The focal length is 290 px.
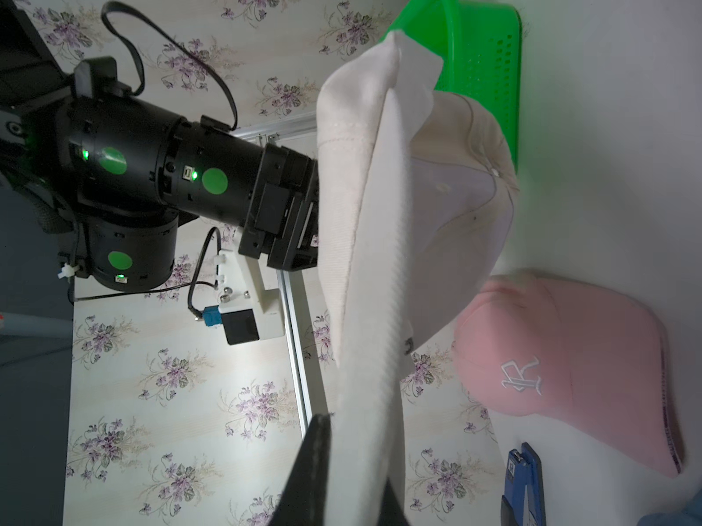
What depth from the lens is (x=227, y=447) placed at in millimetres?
660

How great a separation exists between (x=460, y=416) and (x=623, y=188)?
0.554 metres

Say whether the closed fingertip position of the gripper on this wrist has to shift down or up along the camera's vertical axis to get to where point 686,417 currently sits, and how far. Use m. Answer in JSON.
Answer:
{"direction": "down", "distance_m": 0.068}

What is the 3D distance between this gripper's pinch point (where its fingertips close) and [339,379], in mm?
32

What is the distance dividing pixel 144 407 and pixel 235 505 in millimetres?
296

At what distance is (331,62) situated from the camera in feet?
2.360

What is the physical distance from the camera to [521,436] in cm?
52.2

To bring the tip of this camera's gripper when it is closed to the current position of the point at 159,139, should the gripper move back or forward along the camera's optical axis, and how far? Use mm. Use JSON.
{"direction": "forward", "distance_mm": 68}

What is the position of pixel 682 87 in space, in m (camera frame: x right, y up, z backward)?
(0.223, 0.111, -0.207)

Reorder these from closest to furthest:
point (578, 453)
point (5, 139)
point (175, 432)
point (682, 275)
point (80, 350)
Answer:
point (5, 139) < point (682, 275) < point (578, 453) < point (175, 432) < point (80, 350)

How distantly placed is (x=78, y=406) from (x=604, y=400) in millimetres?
983

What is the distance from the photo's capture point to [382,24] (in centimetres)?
66.4

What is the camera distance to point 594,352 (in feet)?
0.937

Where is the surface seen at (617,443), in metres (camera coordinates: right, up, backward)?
(0.257, -0.163, -0.299)

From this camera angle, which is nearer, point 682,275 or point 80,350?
point 682,275

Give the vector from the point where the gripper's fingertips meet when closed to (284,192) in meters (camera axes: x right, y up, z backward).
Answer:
(-0.035, 0.087, -0.072)

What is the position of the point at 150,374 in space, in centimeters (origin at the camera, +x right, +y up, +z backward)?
(-48.6, -25.2, -69.9)

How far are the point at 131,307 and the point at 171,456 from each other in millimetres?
353

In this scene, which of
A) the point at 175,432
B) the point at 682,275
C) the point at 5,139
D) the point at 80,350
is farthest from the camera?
the point at 80,350

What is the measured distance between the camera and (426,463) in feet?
2.129

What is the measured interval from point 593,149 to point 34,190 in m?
0.427

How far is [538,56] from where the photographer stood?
0.316 metres

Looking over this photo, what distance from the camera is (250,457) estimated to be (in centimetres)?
65.4

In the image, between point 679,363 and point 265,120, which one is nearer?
point 679,363

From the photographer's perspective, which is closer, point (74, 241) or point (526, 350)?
point (74, 241)

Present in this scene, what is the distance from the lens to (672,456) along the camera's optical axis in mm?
237

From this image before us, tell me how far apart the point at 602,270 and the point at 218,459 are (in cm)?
76.3
